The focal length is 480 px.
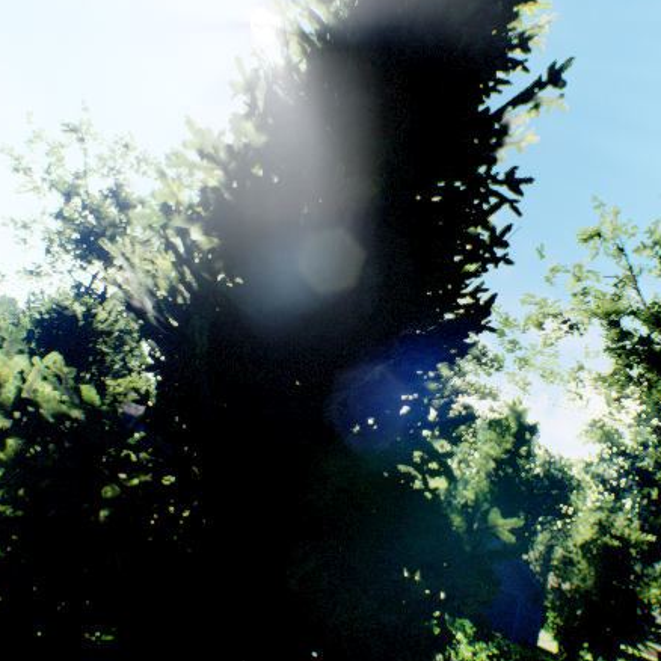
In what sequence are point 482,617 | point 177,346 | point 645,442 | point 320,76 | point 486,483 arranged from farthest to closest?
point 645,442
point 486,483
point 320,76
point 177,346
point 482,617

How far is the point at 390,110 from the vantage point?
266 inches

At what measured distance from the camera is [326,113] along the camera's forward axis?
6415 millimetres

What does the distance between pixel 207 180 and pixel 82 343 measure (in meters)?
9.84

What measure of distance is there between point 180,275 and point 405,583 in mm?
4037

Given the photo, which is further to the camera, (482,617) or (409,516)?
(409,516)

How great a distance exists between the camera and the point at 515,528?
59.9 meters

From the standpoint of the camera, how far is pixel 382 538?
463 cm

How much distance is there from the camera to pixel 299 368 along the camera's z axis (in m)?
5.25

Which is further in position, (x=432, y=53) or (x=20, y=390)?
(x=432, y=53)

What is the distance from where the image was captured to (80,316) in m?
13.8

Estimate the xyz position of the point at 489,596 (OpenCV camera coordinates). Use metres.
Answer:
(1.28, 2.12, 3.84)

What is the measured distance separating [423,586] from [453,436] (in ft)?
5.33

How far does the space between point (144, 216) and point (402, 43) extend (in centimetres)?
408

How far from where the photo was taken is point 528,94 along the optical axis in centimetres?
762

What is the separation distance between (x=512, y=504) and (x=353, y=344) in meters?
60.4

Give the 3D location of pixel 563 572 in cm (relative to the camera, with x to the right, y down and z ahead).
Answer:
(842, 870, 1723)

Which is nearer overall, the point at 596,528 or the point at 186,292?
the point at 186,292

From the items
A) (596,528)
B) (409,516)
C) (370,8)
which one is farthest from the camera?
(596,528)

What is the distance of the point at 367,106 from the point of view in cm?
624

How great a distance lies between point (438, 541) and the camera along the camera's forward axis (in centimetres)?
451

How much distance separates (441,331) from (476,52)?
3.64 metres

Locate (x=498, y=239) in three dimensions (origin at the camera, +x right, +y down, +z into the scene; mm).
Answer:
(2288, -1242, 6441)
